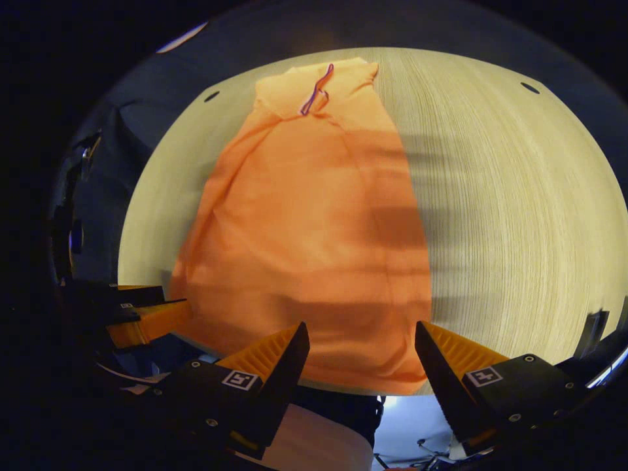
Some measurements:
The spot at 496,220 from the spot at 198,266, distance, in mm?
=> 307 mm
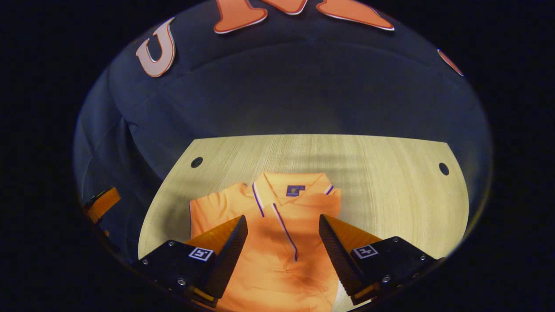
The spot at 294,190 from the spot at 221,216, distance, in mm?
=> 179 mm
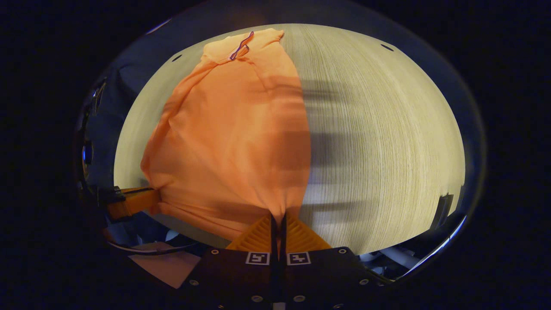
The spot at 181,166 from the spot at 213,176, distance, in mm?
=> 58 mm
